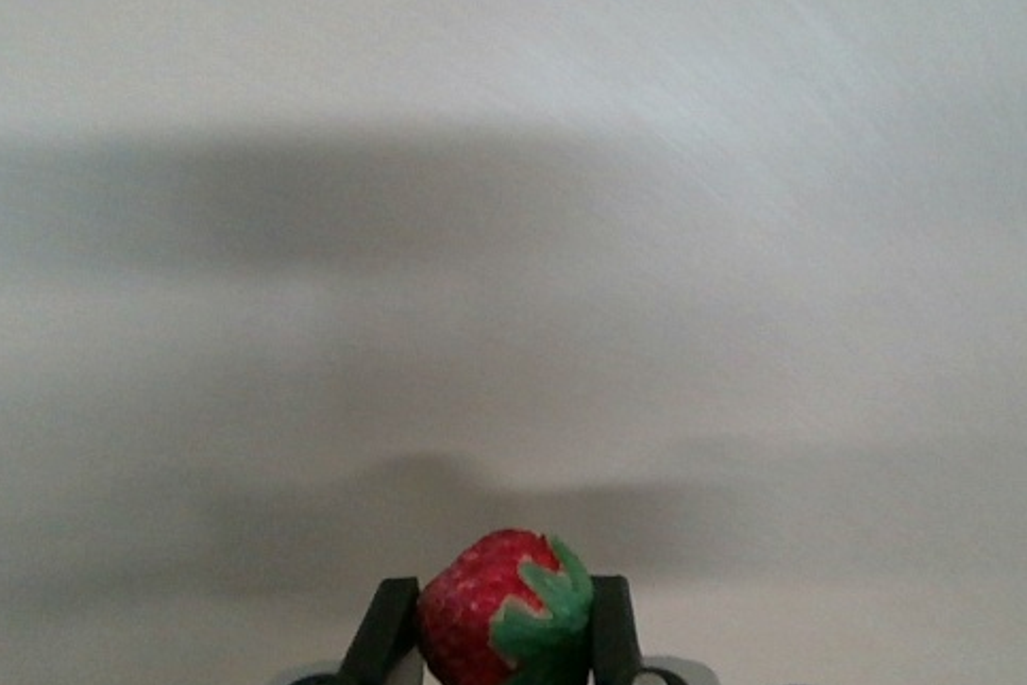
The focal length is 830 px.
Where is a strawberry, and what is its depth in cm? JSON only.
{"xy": [502, 620], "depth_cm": 13.6}
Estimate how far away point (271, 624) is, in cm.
20.4
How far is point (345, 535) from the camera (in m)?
0.200
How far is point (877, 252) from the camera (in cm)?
19.1
